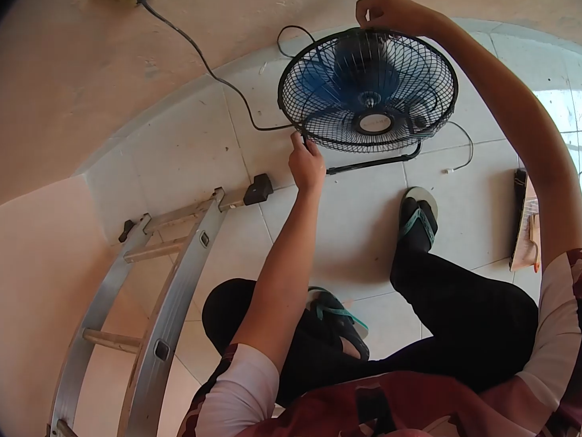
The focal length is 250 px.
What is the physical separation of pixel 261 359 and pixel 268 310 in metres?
0.073

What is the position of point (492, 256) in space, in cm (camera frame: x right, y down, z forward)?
(64.8, 11.9, 58.5)

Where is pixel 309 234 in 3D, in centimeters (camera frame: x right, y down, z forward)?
(3.4, 3.0, 45.5)

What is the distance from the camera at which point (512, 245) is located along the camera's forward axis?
1.834 feet

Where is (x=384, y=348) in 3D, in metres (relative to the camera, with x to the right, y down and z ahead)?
(0.352, 0.503, 0.800)

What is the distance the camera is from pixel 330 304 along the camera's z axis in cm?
69.8

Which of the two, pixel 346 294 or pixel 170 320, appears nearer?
pixel 170 320

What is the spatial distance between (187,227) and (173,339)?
1.333ft

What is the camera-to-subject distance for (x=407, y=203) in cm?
56.5

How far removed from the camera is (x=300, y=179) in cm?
53.8

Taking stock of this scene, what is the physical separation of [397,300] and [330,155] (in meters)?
0.508

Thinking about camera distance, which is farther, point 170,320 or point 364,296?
point 364,296

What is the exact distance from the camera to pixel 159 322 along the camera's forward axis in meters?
0.327

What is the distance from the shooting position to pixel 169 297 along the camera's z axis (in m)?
0.367

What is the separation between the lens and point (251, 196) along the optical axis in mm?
585

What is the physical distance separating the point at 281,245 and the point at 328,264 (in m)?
0.318

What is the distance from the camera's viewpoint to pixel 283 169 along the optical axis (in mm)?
645

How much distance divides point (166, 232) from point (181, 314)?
0.444 metres

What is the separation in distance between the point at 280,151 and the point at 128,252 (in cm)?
51.6

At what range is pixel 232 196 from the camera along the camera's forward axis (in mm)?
624
